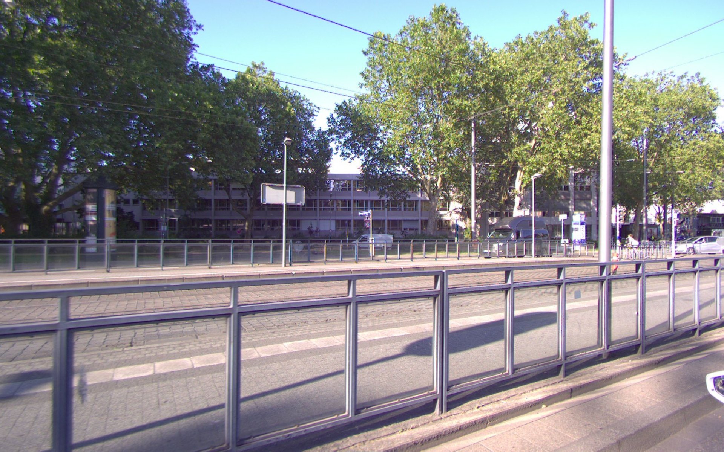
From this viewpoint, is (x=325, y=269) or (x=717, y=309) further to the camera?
(x=325, y=269)

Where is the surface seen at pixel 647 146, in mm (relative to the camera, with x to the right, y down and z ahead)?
(37925, -10589, 49814)

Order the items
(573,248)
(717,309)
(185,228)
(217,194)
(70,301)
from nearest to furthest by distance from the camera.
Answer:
(717,309)
(70,301)
(573,248)
(185,228)
(217,194)

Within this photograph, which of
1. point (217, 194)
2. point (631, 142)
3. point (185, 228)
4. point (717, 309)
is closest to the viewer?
point (717, 309)

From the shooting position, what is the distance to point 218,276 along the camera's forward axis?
1012cm

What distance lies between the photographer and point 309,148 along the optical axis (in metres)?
49.3

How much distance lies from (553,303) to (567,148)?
2851cm

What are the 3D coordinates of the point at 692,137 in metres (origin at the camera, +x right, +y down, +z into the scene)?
(36.38, -9.73, 41.27)

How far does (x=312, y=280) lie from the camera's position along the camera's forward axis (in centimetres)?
1137

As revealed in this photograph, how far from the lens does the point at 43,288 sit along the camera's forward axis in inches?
327

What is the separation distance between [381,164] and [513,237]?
20.5m

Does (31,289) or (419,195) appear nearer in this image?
(31,289)

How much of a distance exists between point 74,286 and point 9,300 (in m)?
1.10

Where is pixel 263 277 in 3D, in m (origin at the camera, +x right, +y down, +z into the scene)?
(-2.95, 1.36, 10.75)

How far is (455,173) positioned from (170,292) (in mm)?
33125

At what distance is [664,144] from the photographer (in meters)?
43.0

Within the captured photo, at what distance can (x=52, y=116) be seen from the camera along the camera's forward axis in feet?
71.4

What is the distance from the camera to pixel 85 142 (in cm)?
1941

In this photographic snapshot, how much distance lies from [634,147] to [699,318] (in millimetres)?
52328

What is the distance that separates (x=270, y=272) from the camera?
10865 mm

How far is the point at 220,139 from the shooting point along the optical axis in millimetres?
23424

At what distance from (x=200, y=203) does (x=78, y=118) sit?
3516cm
